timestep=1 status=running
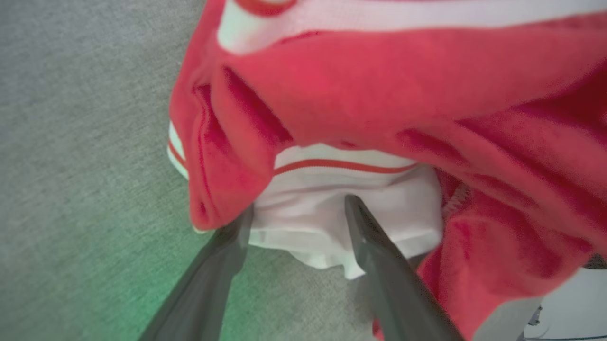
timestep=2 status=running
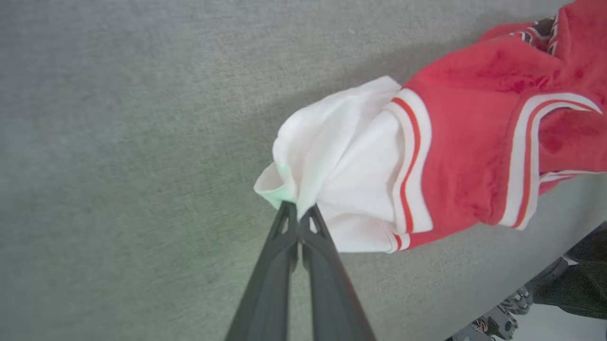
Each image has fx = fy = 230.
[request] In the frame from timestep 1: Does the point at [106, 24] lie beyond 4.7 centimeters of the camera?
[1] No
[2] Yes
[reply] 2
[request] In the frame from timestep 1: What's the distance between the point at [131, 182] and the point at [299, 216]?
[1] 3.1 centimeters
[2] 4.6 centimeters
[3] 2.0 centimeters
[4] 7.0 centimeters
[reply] 4
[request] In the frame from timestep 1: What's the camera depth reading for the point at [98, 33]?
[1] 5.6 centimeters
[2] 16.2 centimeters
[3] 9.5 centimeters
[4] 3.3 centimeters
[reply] 3
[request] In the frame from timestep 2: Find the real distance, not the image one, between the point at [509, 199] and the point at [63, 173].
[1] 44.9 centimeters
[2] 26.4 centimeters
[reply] 2
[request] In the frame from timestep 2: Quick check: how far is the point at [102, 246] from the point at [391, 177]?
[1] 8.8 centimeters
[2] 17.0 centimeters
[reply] 2
